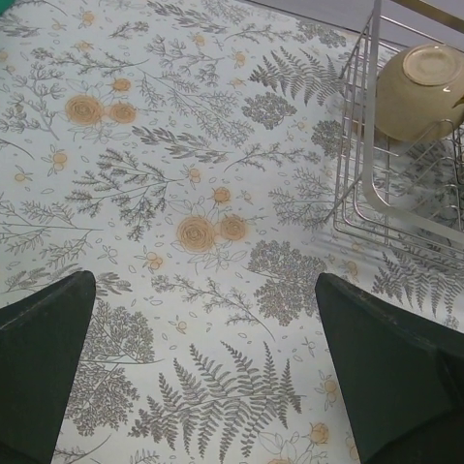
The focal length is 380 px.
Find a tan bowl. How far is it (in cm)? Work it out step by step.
Location: (425, 84)
Opposite edges: (423, 141), (426, 45)
Apparent span = √((426 − 423)² + (141 − 45)²) = 96 px
True span ≈ 10.6 cm
Distance from the camera = focal length × true span / apparent span = 380 × 10.6 / 96 = 42.0 cm
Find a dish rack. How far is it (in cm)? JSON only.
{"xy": [406, 198], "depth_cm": 48.1}
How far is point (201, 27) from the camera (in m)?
0.500
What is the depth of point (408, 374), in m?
0.083
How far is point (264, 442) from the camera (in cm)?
33.3
